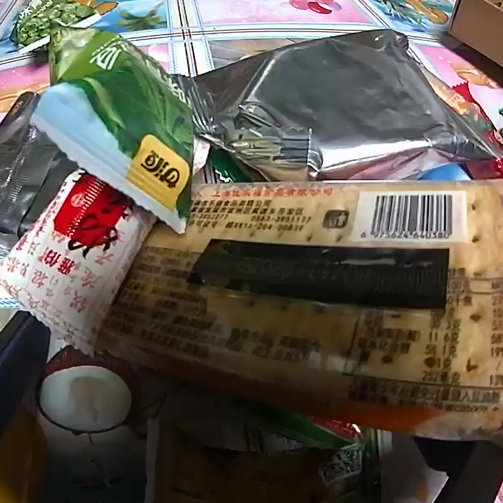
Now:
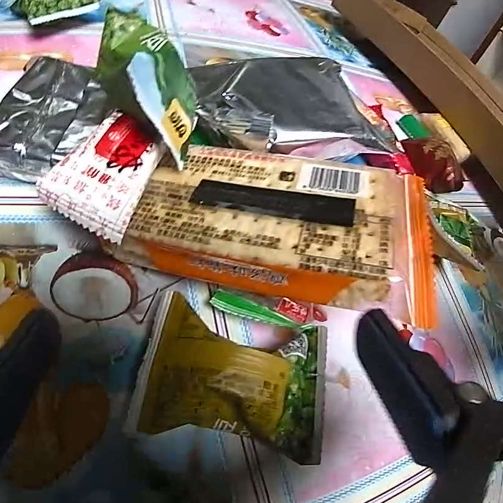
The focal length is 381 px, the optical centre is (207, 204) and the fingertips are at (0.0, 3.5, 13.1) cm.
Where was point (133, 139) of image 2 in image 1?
[104, 201]
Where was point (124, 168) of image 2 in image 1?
[91, 249]
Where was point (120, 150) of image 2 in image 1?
[86, 222]
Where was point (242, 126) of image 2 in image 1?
[269, 151]
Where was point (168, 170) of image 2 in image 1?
[165, 231]
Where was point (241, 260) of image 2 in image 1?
[257, 382]
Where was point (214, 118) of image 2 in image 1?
[230, 144]
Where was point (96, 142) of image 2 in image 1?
[56, 212]
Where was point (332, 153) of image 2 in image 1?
[408, 172]
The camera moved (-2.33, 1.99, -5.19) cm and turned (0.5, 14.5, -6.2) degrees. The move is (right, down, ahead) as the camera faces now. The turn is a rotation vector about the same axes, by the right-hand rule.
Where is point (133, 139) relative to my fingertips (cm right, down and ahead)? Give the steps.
Match in image 1: (104, 201)
Lens distortion: small
Corrected for the turn = (104, 201) rotated by (-0.5, -14.5, 6.2) degrees = (-9, 186)
Shift in x = -9 - 133 = -142 px
Pixels from centre = -9 - 207 = -216 px
Depth = (focal length * move right - pixels from centre * move ahead) / shift = (381 * (-2.33) - (-216) * (-5.19)) / (-142) = (-887.73 - 1121.04) / (-142) = -2008.77 / (-142) = 14.1 cm
Right of the camera = (x - centre x) * depth / focal length = (133 - 207) * 14.1 / 381 = -2.7 cm
Down from the camera = (y - centre y) * depth / focal length = (139 - 204) * 14.1 / 381 = -2.4 cm
From the fingertips = (right, down, depth) - fingertips = (-2.7, -2.4, 14.1) - (0.0, 3.5, 13.1) = (-2.7, -5.9, 1.0) cm
Would the fingertips close on that exact spot? no
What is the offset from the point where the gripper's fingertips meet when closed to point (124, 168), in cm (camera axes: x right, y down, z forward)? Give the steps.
Match in image 1: (91, 249)
Lens distortion: small
Corrected for the turn = (91, 249) rotated by (-0.5, -14.5, 6.2) degrees = (-31, 238)
Shift in x = -31 - 124 = -155 px
Pixels from centre = -31 - 207 = -238 px
Depth = (focal length * move right - pixels from centre * move ahead) / shift = (381 * (-2.33) - (-238) * (-5.19)) / (-155) = (-887.73 - 1235.22) / (-155) = -2122.95 / (-155) = 13.7 cm
Right of the camera = (x - centre x) * depth / focal length = (124 - 207) * 13.7 / 381 = -3.0 cm
Down from the camera = (y - centre y) * depth / focal length = (168 - 204) * 13.7 / 381 = -1.3 cm
From the fingertips = (right, down, depth) - fingertips = (-3.0, -1.3, 13.7) - (0.0, 3.5, 13.1) = (-3.0, -4.8, 0.6) cm
Would the fingertips close on that exact spot? no
